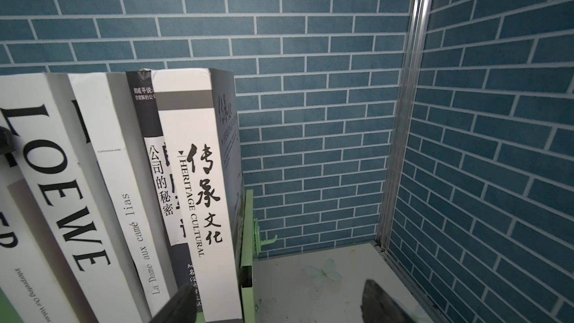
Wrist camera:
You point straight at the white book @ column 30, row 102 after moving 16.9 cm left and 5.8 cm up.
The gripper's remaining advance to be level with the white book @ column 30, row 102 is 9.6 cm.
